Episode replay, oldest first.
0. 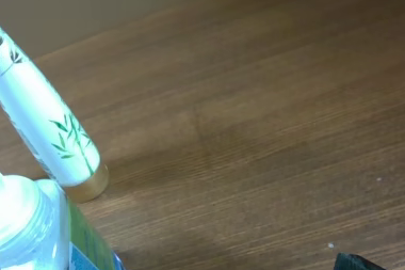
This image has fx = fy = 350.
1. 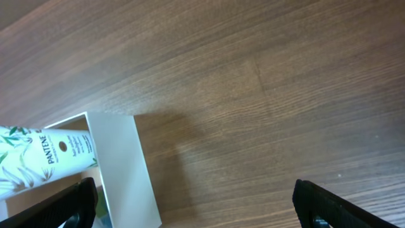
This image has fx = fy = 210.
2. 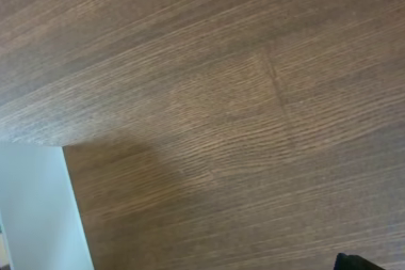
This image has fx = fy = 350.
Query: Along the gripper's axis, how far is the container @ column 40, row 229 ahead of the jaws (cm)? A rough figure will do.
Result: 16 cm
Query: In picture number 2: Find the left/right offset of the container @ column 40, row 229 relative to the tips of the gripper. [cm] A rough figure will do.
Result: 11 cm to the left
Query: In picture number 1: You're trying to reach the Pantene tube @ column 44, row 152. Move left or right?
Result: left
